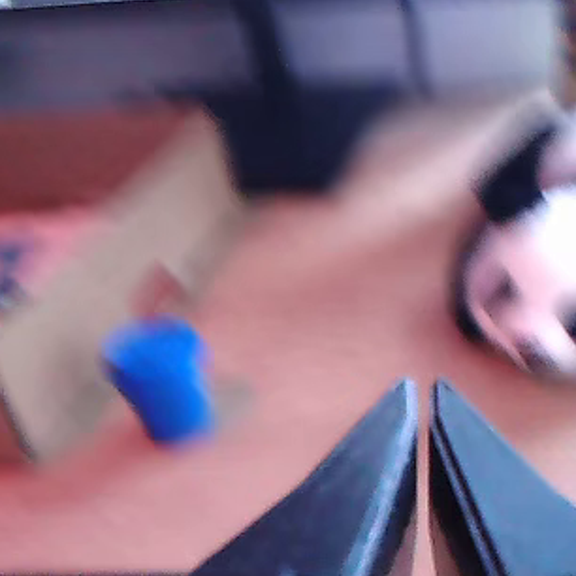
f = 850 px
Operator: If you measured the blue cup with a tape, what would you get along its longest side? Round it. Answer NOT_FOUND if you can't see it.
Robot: 5 centimeters.
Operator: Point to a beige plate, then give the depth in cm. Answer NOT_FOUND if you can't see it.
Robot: NOT_FOUND
